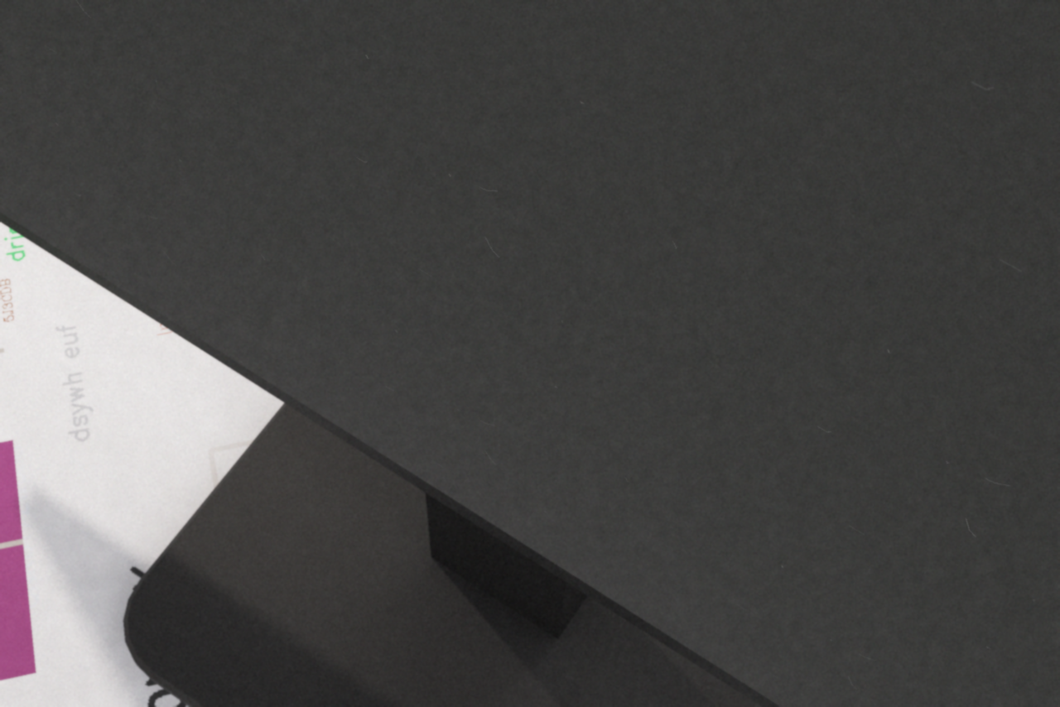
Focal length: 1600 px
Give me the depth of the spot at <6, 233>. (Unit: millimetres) about 649 millimetres
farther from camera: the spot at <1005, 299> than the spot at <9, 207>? no
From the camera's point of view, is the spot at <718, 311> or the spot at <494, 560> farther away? the spot at <494, 560>
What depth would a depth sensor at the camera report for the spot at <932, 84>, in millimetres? about 218 millimetres
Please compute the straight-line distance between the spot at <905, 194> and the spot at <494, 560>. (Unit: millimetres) about 320 millimetres
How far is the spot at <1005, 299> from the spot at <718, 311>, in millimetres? about 66 millimetres
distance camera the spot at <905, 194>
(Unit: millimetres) about 240 millimetres
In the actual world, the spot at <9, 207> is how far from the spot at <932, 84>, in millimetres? about 367 millimetres
